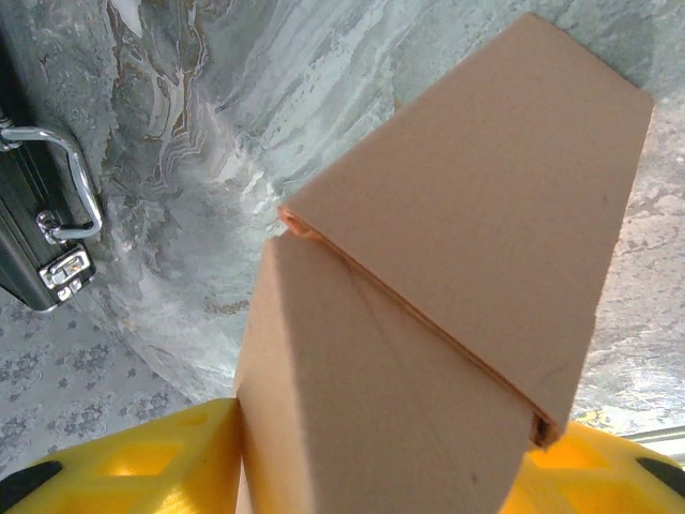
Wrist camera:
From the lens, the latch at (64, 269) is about 35.7 cm away.
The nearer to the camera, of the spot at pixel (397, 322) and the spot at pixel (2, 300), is the spot at pixel (397, 322).
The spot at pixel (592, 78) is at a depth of 10.3 cm.
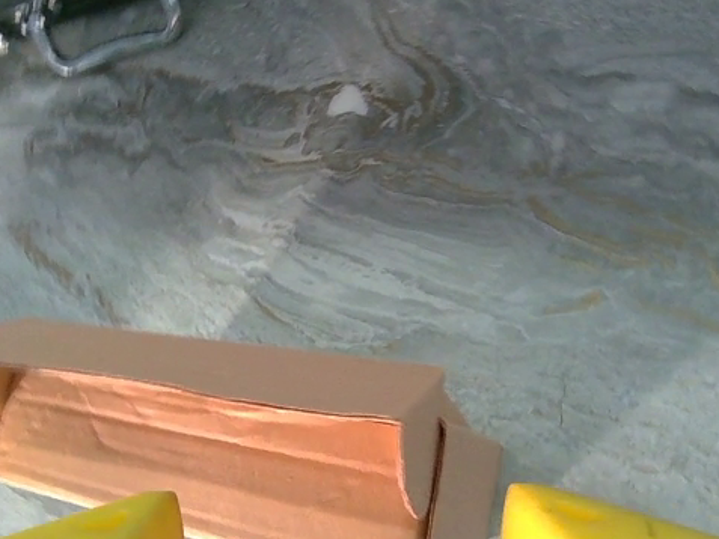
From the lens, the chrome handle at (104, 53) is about 36.1 cm away.
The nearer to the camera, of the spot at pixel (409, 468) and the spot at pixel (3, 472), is the spot at pixel (409, 468).
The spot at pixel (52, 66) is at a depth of 39.1 cm.
